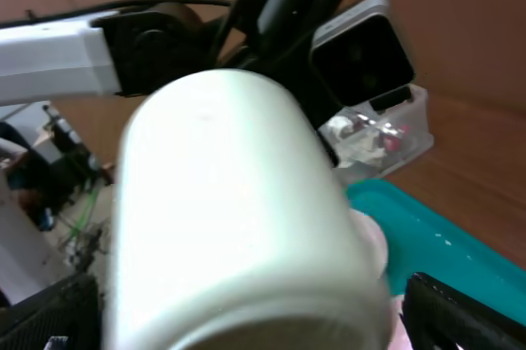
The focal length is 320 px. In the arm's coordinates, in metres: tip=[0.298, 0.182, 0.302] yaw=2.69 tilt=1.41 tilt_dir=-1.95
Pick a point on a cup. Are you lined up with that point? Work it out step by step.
Cup: at (232, 192)
Going straight down, the gripper lands at: (249, 288)
Gap right in the image ≈ 0.012 m (measured parallel to the ground, though from here the point appears left of the landing spot)
Gap up in the image ≈ -0.005 m (measured parallel to the ground, though from here the point appears above the landing spot)
Image right, in the arm's axes = (cos(yaw), sin(yaw)) = (cos(2.69), sin(2.69)) = (-0.900, 0.436)
Image up, in the arm's axes = (-sin(yaw), cos(yaw)) = (-0.436, -0.900)
Move = gap right × image right + gap up × image up = 0.012 × (-0.900, 0.436) + (-0.005) × (-0.436, -0.900) = (-0.009, 0.010) m
Target = tip + move = (0.298, 0.182) + (-0.009, 0.010) = (0.289, 0.192) m
Distance to move = √((-0.009)² + 0.010²) = 0.013 m
Lined up (within 0.02 m)? 0.013 < 0.02, so yes
